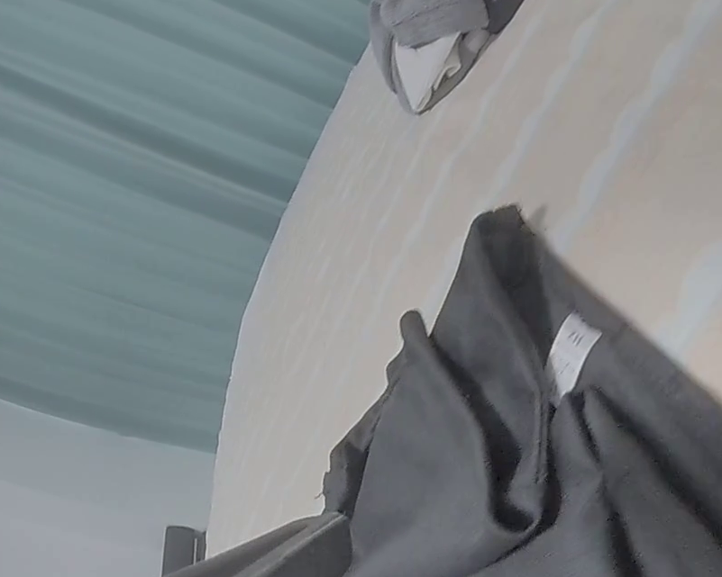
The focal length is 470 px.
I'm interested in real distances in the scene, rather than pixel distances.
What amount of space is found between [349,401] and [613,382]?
0.891ft

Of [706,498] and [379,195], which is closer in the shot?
[706,498]

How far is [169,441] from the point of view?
8.674 feet

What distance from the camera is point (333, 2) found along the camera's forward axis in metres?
1.43

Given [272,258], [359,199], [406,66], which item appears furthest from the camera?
[272,258]

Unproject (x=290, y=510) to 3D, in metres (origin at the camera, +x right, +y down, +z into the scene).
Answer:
(-0.082, 0.221, 0.470)

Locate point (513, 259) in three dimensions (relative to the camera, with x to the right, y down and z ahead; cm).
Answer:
(6.3, -1.2, 19.1)

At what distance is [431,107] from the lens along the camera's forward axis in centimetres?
40.9

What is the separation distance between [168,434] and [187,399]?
0.33m

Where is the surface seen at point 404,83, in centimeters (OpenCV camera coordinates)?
(3.0, -18.5, 41.0)

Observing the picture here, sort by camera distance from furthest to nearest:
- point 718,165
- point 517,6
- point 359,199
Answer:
point 359,199, point 517,6, point 718,165

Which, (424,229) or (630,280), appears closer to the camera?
(630,280)

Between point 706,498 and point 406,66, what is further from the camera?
point 406,66

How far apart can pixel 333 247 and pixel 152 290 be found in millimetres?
1699

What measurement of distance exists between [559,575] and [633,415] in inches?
2.07

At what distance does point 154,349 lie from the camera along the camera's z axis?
7.430ft

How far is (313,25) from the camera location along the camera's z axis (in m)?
1.48

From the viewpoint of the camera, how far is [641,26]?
16.6cm

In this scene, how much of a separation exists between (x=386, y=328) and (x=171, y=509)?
2.54 metres

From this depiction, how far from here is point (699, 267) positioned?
4.33 inches

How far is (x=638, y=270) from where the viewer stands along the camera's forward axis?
0.438 ft

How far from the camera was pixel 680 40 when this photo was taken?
14.0 centimetres

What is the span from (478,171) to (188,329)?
6.983 feet
